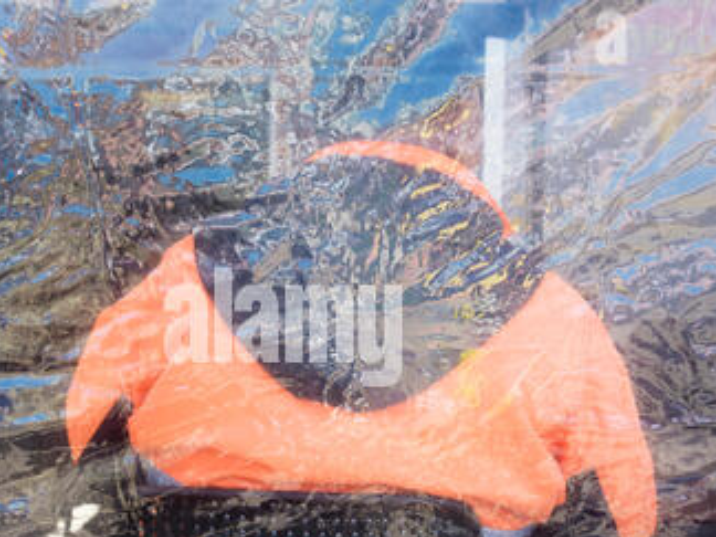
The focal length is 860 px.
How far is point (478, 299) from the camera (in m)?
1.04
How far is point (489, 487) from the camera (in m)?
1.05
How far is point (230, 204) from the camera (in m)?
1.04
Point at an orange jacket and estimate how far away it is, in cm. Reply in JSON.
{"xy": [398, 445], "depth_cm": 104.9}
